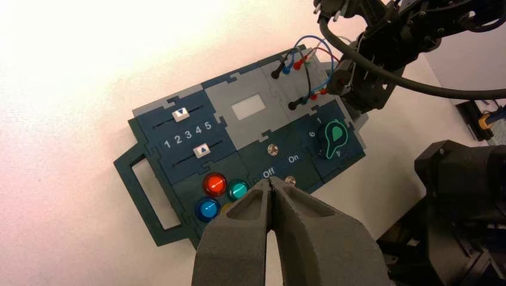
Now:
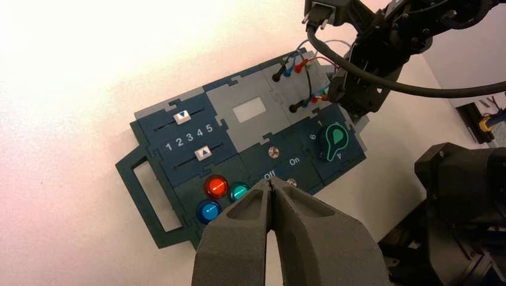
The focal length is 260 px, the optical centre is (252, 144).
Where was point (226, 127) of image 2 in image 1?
[225, 125]
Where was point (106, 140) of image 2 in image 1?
[104, 138]
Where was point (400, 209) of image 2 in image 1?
[399, 206]
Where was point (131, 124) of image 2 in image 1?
[129, 121]
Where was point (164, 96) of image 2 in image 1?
[162, 93]
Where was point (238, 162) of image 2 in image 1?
[237, 160]
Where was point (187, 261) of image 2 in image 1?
[187, 259]
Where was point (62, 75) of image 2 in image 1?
[59, 73]
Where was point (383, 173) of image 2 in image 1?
[383, 170]
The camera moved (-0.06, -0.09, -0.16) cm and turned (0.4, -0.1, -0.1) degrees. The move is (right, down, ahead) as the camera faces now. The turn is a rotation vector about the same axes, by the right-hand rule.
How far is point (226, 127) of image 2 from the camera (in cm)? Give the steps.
Match in image 1: (225, 125)
Lens distortion: small
Without the rotation = (225, 125) rotated by (-0.4, 0.1, 0.1) degrees = (226, 127)
Parallax in x = 226 - 226 = 0 px, too small to triangulate
Depth ≈ 37.3 cm
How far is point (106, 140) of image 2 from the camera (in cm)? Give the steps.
Match in image 1: (104, 138)
Lens distortion: small
Without the rotation = (104, 138) rotated by (-0.4, 0.1, 0.1) degrees = (105, 140)
Parallax in x = 105 - 106 = -1 px, too small to triangulate
Depth ≈ 39.8 cm
